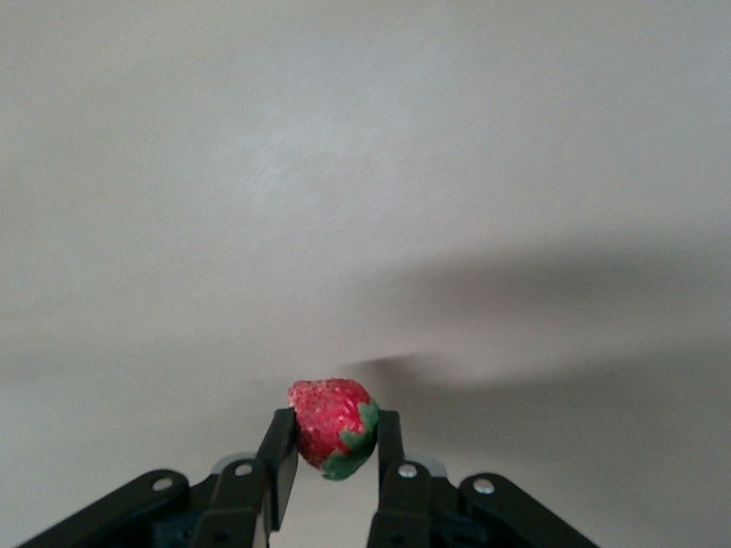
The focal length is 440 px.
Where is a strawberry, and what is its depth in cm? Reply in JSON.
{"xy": [336, 411], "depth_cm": 14.1}
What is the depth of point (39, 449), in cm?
25.6
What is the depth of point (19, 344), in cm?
24.9
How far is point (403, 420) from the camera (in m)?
0.213
